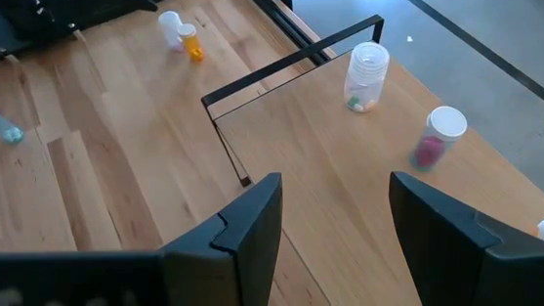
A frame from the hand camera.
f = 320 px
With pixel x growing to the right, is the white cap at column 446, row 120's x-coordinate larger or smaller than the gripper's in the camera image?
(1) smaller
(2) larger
(2)
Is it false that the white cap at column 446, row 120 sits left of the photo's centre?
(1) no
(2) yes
(2)
